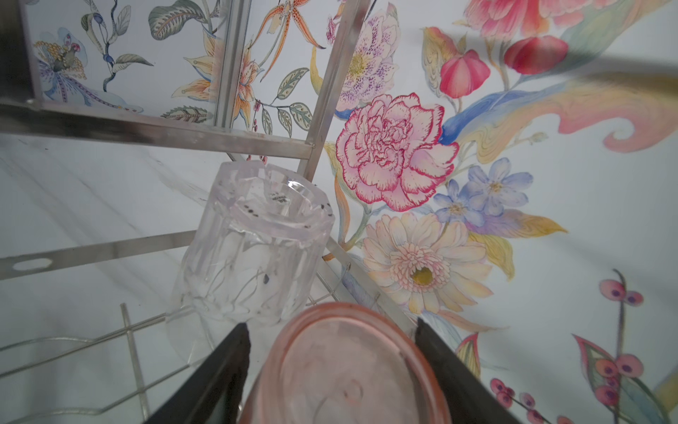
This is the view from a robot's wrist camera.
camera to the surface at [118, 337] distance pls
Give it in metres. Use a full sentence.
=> From where the picture was taken, the surface at [118, 337] is about 0.171 m away.
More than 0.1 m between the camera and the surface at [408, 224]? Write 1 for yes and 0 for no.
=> 1
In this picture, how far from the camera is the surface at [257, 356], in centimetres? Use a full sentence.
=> The z-distance from the camera to the surface at [257, 356] is 13.3 cm.
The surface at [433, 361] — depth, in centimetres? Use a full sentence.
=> The surface at [433, 361] lies at roughly 7.8 cm from the camera.
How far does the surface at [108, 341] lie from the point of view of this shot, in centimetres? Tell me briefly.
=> The surface at [108, 341] is at a depth of 16.7 cm.
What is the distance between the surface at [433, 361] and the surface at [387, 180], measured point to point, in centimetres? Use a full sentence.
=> In the real scene, the surface at [433, 361] and the surface at [387, 180] are separated by 22.5 cm, point to point.
